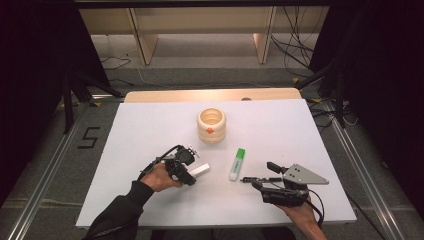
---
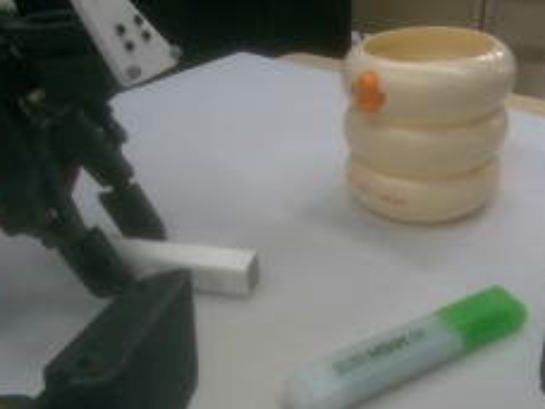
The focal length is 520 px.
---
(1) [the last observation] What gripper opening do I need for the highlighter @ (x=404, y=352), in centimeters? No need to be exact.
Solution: 2 cm.
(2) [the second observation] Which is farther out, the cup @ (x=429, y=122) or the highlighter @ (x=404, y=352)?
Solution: The cup.
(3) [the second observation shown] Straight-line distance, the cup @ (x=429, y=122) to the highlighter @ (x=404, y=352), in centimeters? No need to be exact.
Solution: 13 cm.
